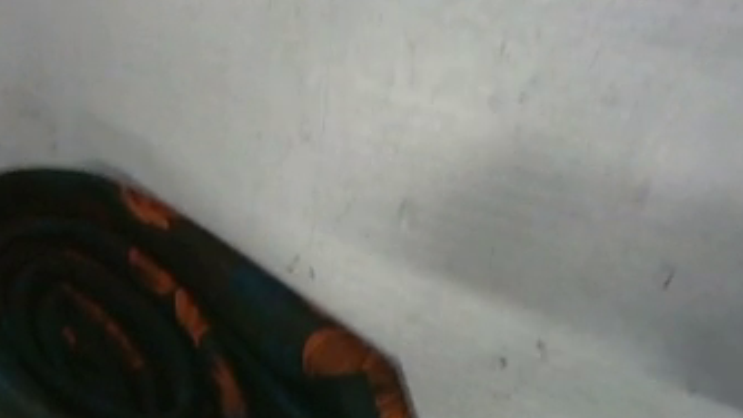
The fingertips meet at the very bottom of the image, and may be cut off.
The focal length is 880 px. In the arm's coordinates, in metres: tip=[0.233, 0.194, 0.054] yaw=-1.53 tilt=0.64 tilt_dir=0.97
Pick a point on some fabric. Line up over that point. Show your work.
Fabric: at (96, 325)
Spot straight below the gripper: (440, 294)
Error right in the image ≈ -0.075 m
Error up in the image ≈ -0.017 m
Image right, in the arm's axes = (cos(yaw), sin(yaw)) = (cos(-1.53), sin(-1.53)) = (0.041, -0.999)
Image up, in the arm's axes = (-sin(yaw), cos(yaw)) = (0.999, 0.041)
Move = error right · image right + error up · image up = -0.075 · (0.041, -0.999) + (-0.017) · (0.999, 0.041) = (-0.020, 0.074) m
New position = tip + move = (0.233, 0.194) + (-0.020, 0.074) = (0.213, 0.268) m
Distance to move = √((-0.020)² + 0.074²) = 0.077 m
Lined up already (within 0.02 m)? 0.077 ≥ 0.02, so no
